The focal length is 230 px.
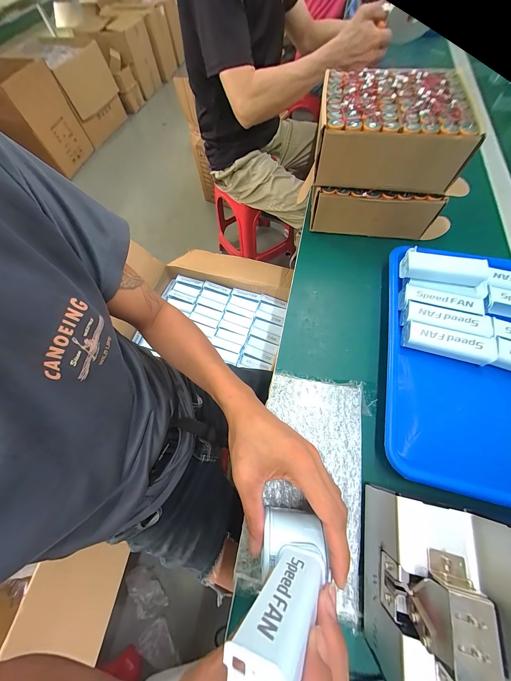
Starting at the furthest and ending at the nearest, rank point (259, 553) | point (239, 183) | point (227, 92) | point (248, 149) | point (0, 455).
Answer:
1. point (239, 183)
2. point (248, 149)
3. point (227, 92)
4. point (259, 553)
5. point (0, 455)

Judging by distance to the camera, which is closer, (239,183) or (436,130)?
(436,130)

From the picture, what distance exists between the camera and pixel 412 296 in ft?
1.090

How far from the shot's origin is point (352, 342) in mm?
335

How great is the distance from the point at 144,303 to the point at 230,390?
0.181 m

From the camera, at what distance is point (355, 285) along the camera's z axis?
0.373 metres

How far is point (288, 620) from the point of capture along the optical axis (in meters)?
0.131

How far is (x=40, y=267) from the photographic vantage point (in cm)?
19.8

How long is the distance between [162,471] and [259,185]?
89.6 centimetres

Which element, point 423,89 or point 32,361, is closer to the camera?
point 32,361

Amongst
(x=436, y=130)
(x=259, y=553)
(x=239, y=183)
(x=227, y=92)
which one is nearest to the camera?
(x=259, y=553)

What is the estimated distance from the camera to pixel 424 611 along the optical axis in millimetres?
163

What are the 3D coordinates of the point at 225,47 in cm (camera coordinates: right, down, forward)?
(-6.3, -62.3, 49.4)

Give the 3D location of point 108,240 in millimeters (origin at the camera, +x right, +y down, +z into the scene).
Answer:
(-168, -115, 266)

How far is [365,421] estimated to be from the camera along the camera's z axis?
291mm

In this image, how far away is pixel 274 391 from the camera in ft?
1.025

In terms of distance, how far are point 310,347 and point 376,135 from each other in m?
0.279

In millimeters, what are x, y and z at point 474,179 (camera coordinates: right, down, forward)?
(321, -236, 341)

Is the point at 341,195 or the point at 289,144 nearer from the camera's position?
the point at 341,195

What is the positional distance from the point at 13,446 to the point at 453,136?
54.4cm

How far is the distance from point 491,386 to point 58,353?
19.55 inches

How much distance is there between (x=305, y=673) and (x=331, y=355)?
270 millimetres

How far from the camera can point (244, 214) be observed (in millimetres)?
1041
